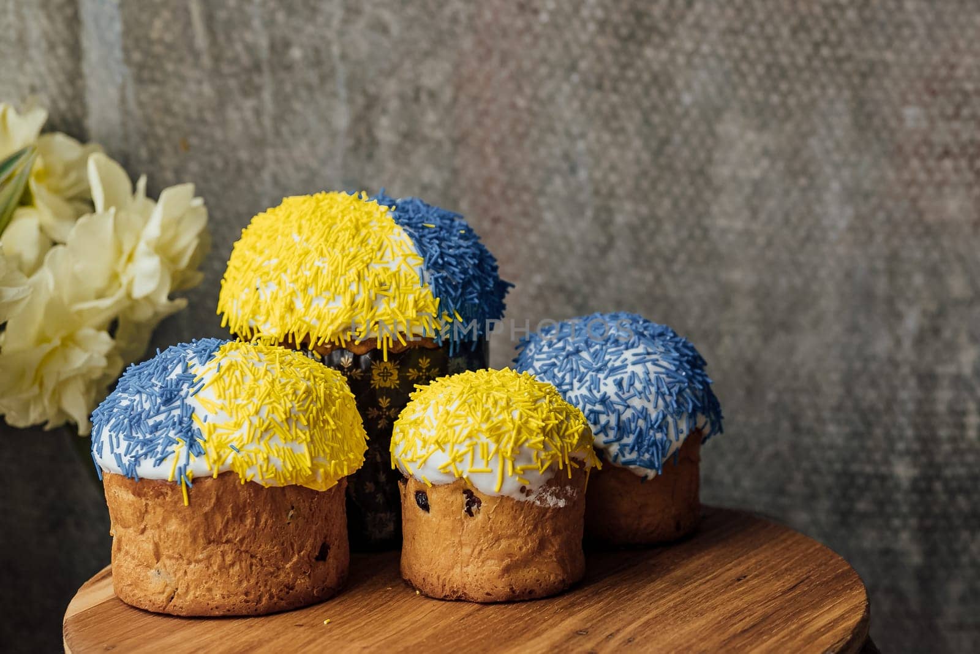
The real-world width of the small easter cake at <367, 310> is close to 96 millimetres.
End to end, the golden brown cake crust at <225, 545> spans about 78 millimetres.
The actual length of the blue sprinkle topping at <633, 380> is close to 78 millimetres.
